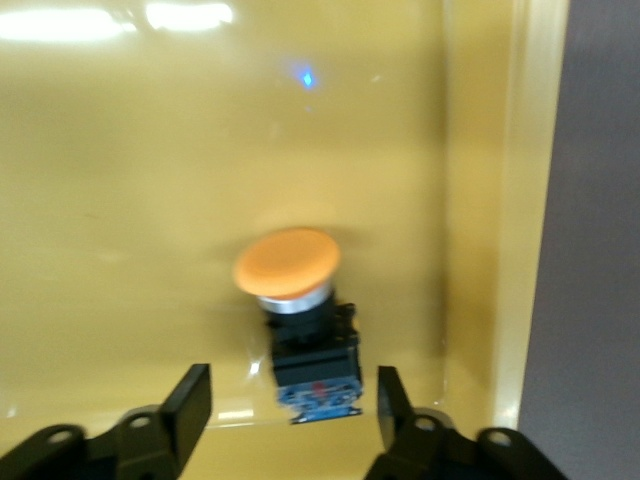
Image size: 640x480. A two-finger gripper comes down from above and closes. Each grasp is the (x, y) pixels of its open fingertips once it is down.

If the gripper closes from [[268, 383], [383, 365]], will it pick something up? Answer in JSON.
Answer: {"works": true}

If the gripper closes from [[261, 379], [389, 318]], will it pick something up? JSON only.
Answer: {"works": true}

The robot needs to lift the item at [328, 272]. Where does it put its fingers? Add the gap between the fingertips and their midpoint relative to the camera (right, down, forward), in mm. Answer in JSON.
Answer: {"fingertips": [[249, 331], [380, 308]], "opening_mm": 58, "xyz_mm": [-4, 35, 169]}

